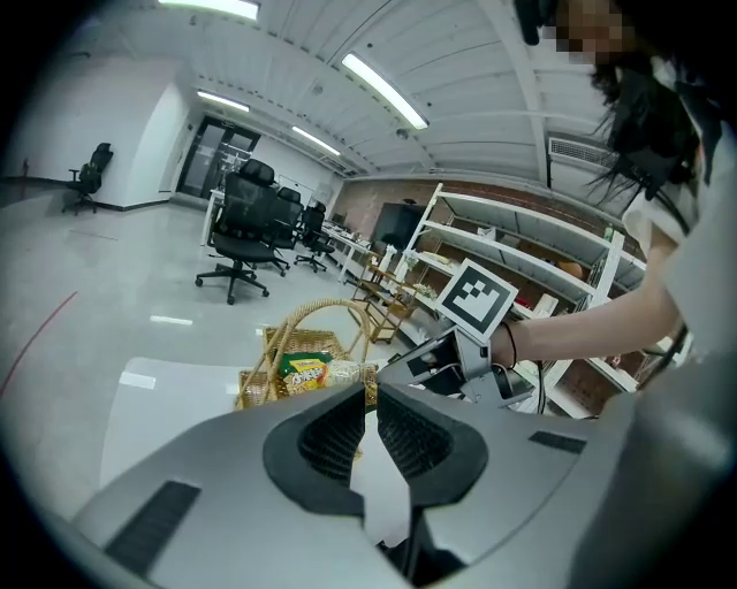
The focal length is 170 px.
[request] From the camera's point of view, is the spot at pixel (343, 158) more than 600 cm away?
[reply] No.
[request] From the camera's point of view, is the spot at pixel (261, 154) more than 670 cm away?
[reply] No.
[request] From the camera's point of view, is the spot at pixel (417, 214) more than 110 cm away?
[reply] Yes.
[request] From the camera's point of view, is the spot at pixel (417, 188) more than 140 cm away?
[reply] Yes.
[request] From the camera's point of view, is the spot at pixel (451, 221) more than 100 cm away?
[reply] Yes.
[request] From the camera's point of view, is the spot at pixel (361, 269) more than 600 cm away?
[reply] No.
